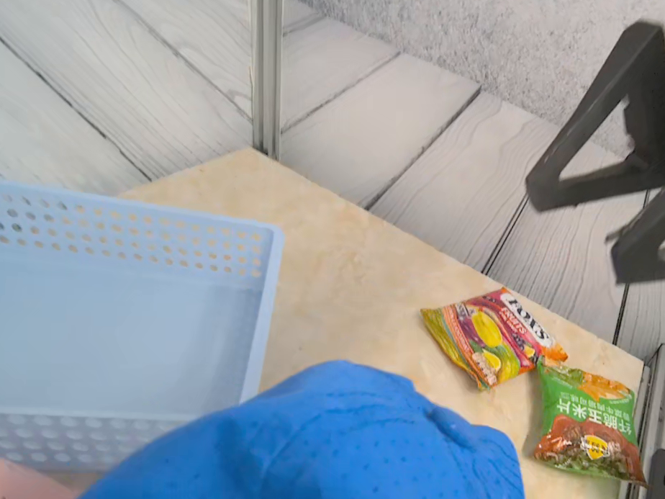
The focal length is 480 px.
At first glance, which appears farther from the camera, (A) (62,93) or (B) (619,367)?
(A) (62,93)

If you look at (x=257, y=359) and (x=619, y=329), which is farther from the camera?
(x=619, y=329)

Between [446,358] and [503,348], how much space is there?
6.9cm

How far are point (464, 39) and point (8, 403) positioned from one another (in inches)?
24.07

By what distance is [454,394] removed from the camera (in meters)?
0.502

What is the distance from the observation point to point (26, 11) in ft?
1.977

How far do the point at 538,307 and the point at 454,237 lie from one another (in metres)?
0.173

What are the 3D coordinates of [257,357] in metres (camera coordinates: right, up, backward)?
(-0.057, -0.085, -0.413)

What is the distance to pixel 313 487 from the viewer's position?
7.5 cm

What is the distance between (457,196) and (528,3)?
24.8 centimetres

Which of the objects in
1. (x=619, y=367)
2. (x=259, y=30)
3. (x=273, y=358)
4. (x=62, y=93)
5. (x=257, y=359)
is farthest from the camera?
(x=259, y=30)

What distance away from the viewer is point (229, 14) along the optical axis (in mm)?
780

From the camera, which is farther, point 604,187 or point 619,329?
point 619,329

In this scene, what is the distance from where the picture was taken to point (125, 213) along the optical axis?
0.551 meters

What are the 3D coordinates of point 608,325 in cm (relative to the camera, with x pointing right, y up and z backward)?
(41.9, -10.4, -65.8)

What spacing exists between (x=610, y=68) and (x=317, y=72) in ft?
2.100

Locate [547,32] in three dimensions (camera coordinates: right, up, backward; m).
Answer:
(0.268, 0.250, -0.600)

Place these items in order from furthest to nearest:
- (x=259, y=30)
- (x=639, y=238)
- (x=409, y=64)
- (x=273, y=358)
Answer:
(x=259, y=30)
(x=409, y=64)
(x=273, y=358)
(x=639, y=238)

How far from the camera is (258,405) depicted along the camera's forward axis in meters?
0.089

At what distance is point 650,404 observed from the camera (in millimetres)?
512

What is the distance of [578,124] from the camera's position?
18.9 centimetres

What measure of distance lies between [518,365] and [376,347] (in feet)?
0.556

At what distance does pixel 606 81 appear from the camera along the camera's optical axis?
186 mm
